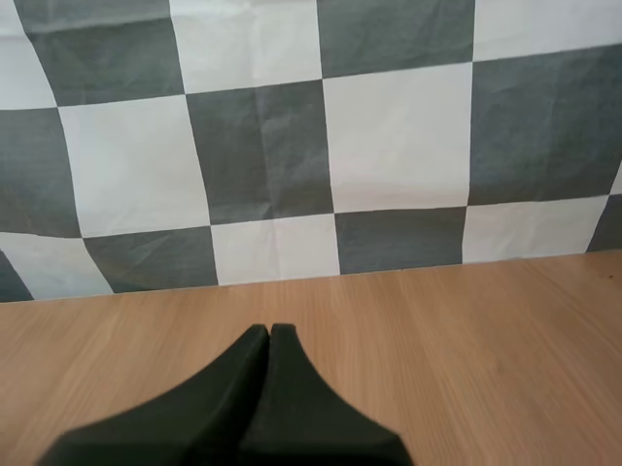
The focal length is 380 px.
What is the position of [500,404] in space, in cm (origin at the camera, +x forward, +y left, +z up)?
(29.7, -14.8, -13.3)

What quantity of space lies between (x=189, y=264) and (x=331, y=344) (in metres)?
0.22

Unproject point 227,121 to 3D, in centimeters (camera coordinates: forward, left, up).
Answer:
(43.4, 9.8, 13.3)

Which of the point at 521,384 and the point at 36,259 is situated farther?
the point at 36,259

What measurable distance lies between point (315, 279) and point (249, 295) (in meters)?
0.08

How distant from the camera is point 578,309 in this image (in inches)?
15.16

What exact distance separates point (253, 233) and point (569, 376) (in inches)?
13.95

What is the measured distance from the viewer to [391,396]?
1.023 ft

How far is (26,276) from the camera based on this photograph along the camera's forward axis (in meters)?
0.53

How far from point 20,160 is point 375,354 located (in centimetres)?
46.3

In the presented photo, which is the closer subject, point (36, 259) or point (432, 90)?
point (432, 90)

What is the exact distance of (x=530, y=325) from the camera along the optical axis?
0.37m

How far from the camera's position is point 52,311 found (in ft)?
1.52

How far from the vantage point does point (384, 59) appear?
1.304 feet

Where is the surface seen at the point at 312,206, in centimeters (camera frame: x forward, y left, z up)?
(46.3, 0.1, 3.8)

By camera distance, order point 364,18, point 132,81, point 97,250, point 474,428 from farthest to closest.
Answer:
point 97,250
point 132,81
point 364,18
point 474,428

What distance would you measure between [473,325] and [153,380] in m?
0.32

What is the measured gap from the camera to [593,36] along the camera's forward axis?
14.24 inches

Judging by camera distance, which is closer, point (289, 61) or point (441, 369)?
point (441, 369)

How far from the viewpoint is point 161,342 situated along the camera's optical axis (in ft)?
1.31

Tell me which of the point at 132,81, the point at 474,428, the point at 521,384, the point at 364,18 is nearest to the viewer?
the point at 474,428

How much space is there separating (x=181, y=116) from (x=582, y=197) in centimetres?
47.1

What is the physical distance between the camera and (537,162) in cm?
41.2
